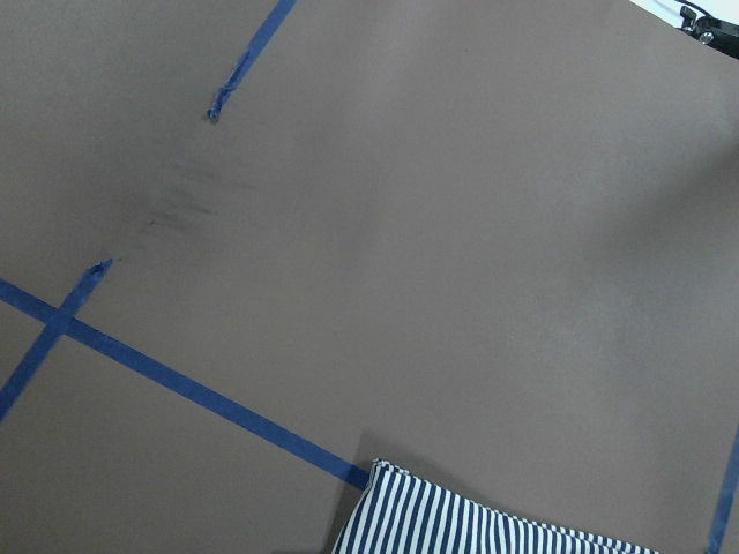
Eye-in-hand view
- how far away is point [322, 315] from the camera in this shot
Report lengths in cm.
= 31.7
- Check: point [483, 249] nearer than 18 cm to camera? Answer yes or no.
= No.
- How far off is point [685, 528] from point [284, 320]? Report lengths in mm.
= 272
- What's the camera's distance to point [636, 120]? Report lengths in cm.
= 38.7
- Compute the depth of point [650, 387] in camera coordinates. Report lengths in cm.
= 34.1
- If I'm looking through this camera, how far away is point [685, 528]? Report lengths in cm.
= 32.3
